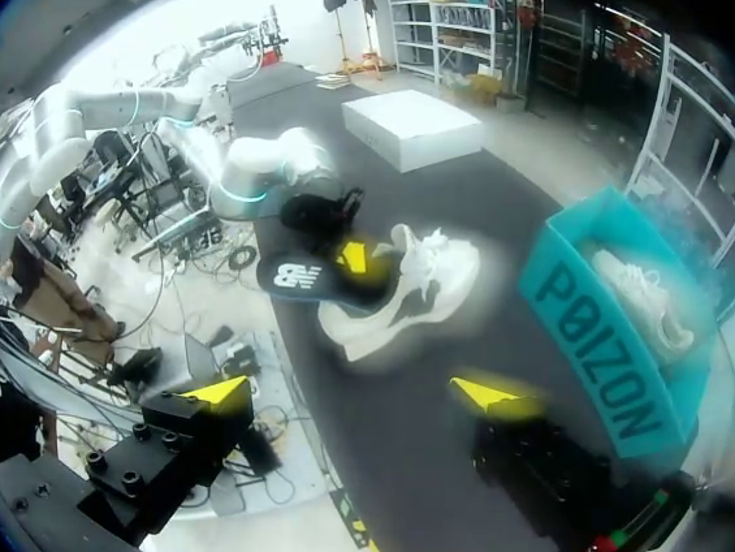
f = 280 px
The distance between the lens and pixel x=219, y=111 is 123 inches.
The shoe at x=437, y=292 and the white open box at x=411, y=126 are 19 inches apart.
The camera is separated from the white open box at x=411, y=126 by 25 inches.
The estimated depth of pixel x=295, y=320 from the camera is 18 inches.
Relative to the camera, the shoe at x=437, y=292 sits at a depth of 15 inches.
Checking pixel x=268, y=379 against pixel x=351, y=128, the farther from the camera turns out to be pixel x=268, y=379.
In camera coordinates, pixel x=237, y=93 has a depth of 69 inches.
